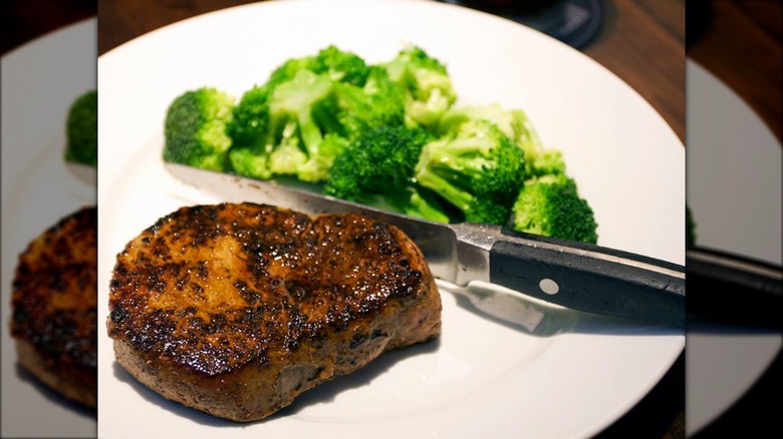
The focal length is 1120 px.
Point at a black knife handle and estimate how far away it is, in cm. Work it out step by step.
Pixel: (590, 278)
Endpoints: (490, 256), (685, 298)
Span in the image = √((685 − 490)² + (298 − 256)²) = 199 px
True span ≈ 7.6 cm
Distance from the camera = focal length × true span ÷ span in the image = 1120 × 7.6 ÷ 199 = 42.8 cm
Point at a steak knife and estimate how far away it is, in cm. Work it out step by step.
Pixel: (495, 255)
Endpoints: (166, 166), (684, 303)
Span in the image = √((684 − 166)² + (303 − 166)²) = 536 px
True span ≈ 20.8 cm
Distance from the camera = focal length × true span ÷ span in the image = 1120 × 20.8 ÷ 536 = 43.5 cm
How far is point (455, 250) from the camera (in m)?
0.45
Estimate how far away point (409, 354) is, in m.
0.44
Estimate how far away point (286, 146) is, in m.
0.51
